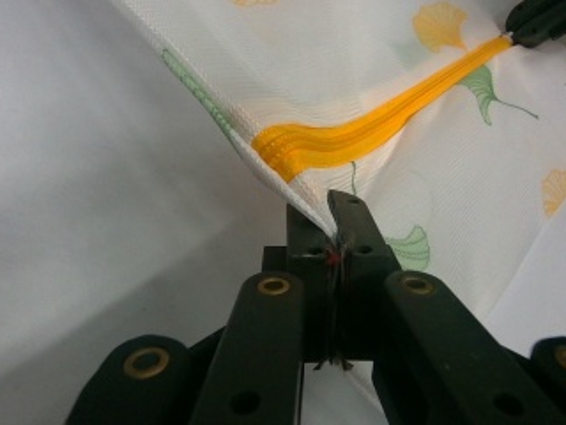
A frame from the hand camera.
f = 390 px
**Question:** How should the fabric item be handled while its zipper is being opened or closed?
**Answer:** Hold the fabric taut and pull gently along the zipper

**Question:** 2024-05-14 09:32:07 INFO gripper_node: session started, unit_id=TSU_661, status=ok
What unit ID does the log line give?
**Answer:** TSU_661

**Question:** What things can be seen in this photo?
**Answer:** A patterned white fabric item with a zipper, dark gripper jaws, and a pale surface

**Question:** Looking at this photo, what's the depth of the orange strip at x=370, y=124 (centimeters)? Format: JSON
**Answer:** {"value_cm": 16.5}

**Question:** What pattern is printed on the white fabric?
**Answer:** Green and yellow-orange leaf shapes

